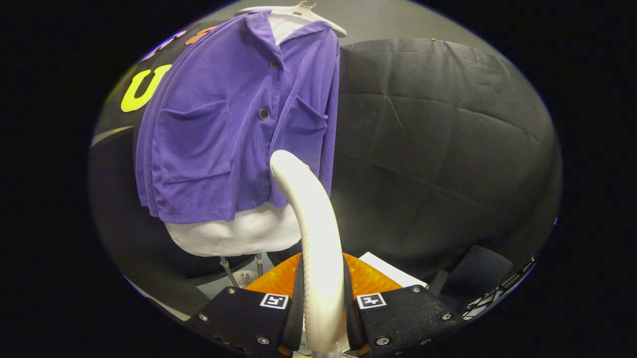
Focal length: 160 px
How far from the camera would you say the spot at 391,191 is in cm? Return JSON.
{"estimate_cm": 66.2}

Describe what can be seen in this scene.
A purple shirt with dark buttons hangs over a white torso-shaped form, with a black cloth backdrop behind it. A gripper with black and orange parts and square printed markers holds a curved white object in front of the shirt. Some colorful letter shapes are on the dark surface at the upper left.

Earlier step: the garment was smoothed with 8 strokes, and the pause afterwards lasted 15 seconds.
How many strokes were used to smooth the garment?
The garment was smoothed with 8 strokes.

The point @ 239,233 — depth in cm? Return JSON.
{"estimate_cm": 29.0}

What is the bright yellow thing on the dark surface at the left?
A letter U

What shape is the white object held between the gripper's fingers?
It is a long tube shape that curves over to a rounded end at the top.

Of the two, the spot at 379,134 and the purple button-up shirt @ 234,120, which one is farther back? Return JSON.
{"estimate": "spot at 379,134"}

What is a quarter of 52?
Thirteen

